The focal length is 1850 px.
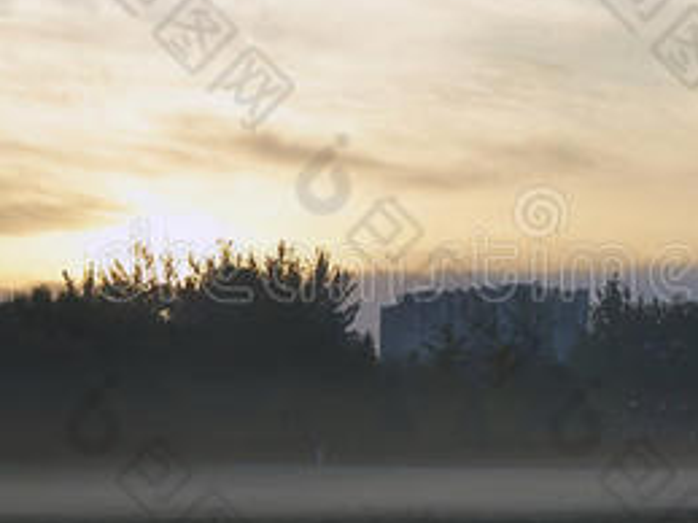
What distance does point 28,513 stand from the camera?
47766 millimetres

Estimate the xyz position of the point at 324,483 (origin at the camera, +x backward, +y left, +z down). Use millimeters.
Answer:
(-70777, 921, 8515)

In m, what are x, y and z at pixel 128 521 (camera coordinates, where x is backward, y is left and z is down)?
(-42.78, 5.09, 6.00)

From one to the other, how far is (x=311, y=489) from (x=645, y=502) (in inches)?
598

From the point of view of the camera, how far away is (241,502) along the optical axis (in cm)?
5351

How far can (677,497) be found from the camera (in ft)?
198

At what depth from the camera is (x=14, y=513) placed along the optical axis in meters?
47.8

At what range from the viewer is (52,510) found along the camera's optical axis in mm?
49539

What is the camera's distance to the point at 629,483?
251ft

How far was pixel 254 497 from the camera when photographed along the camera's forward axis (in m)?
57.6

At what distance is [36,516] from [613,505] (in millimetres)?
16126

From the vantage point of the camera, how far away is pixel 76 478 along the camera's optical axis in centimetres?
7826

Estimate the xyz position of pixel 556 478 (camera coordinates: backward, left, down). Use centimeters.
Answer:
(-7909, -891, 932)

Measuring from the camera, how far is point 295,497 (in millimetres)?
57814
